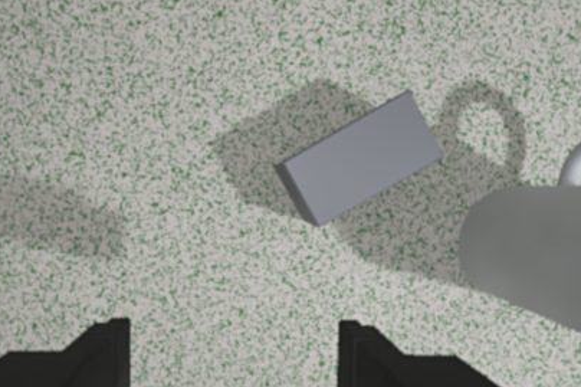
Q1. For this image, determine the depth of the block. Measure in mm. Answer in a sentence.
A1. That's 201 millimetres.

Q2. I'm the arm. In my wrist camera, how far is the block above or below where I'm pointing in mm? Tell me briefly.
A2. Target offset 72 millimetres up.

Q3. how to center the jaws on the spot at pixel (x=366, y=121)? left or right, up or down, how much
Measure in mm. Tell me briefly.
A3. About 65 millimetres right and 92 millimetres up.

Q4. Lateral shift needed to align the end effector with the block in mm? Tell me briefly.
A4. 62 millimetres right or so.

Q5. To get the tool pointing straight at the spot at pixel (x=97, y=25), which way do I go and by how much in mm? Answer in a sentence.
A5. Go 83 millimetres left and 157 millimetres up.

